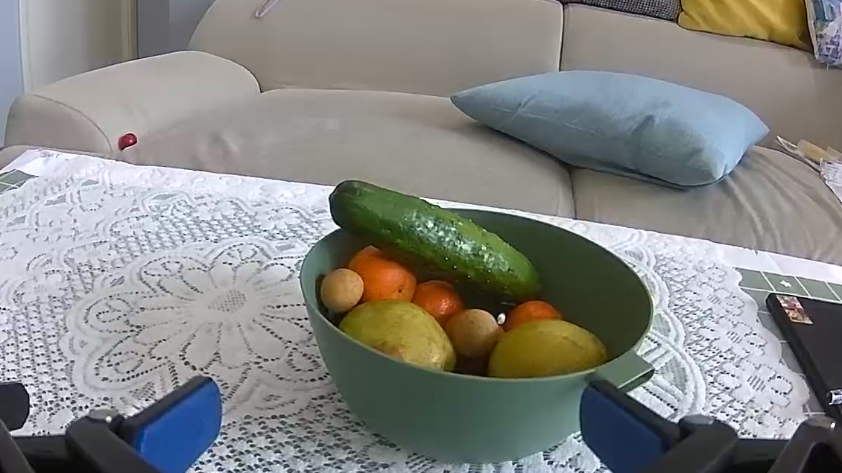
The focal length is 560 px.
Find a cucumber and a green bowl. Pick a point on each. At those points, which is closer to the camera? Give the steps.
Cucumber: at (412, 228), depth: about 32.3 cm
Green bowl: at (441, 416), depth: about 24.1 cm
Comparison: 24.1 < 32.3
Answer: green bowl
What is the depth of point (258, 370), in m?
0.348
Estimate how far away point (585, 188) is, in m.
0.770
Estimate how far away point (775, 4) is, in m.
1.107
